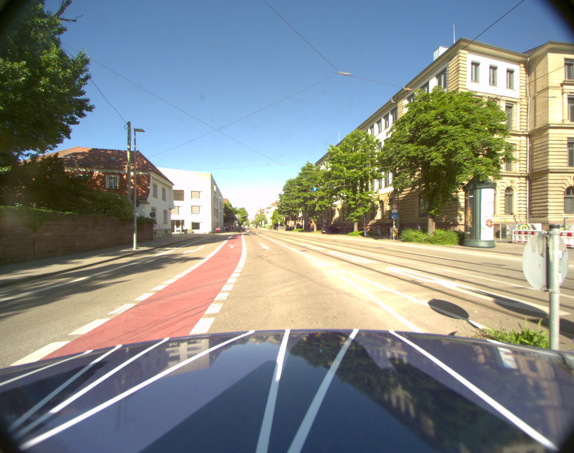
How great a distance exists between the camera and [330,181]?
2832 centimetres

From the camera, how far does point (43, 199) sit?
12243 mm

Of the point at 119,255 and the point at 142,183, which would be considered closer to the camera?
the point at 119,255

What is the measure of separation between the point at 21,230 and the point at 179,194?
3827cm

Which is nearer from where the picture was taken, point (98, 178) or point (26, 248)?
point (26, 248)

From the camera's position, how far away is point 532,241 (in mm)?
14272

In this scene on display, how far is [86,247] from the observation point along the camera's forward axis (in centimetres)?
1289

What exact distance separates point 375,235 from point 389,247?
13929mm

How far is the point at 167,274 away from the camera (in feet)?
25.2

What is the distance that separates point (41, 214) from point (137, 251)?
5.08 m

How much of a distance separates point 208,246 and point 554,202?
3419 centimetres

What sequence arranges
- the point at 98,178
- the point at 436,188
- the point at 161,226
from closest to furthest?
the point at 436,188
the point at 98,178
the point at 161,226

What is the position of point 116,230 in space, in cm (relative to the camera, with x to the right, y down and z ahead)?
(-1356, 17, 1591)

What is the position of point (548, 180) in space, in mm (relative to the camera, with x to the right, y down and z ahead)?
(26124, -4888, 20240)

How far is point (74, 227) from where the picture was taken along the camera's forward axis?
11907 millimetres

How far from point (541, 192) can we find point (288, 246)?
27082mm

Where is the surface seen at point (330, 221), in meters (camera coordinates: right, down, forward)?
(10.43, -1.75, 50.01)

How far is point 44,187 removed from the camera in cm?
1157

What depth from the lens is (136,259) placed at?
11.7 metres

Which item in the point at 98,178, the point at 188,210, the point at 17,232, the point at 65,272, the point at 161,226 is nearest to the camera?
the point at 65,272

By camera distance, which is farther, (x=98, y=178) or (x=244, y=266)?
(x=98, y=178)

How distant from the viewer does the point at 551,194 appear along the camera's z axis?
66.6ft

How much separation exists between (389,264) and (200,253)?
11129mm
